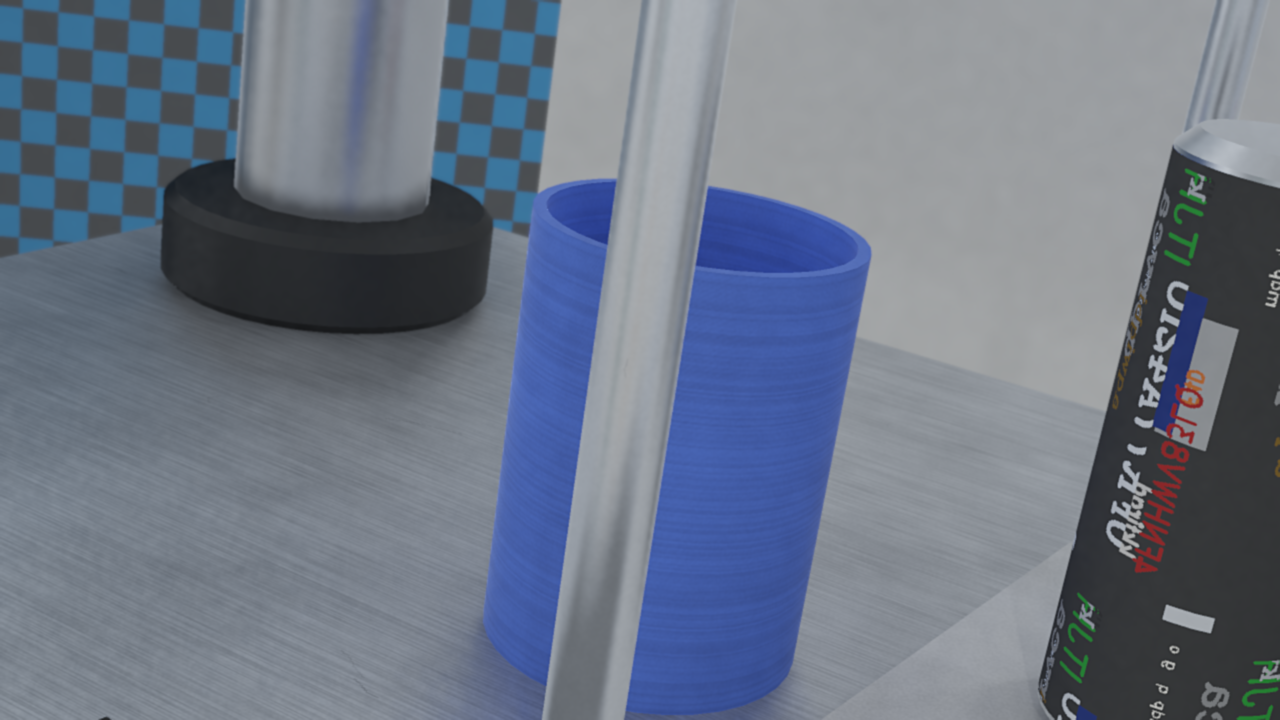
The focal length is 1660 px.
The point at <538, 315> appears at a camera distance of 14 in.
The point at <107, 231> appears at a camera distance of 98 in.
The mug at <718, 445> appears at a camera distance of 14 in.
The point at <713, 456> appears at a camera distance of 14 in.
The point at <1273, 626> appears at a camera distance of 13 in.
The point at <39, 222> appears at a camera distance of 98 in.
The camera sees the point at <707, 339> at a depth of 14 in.
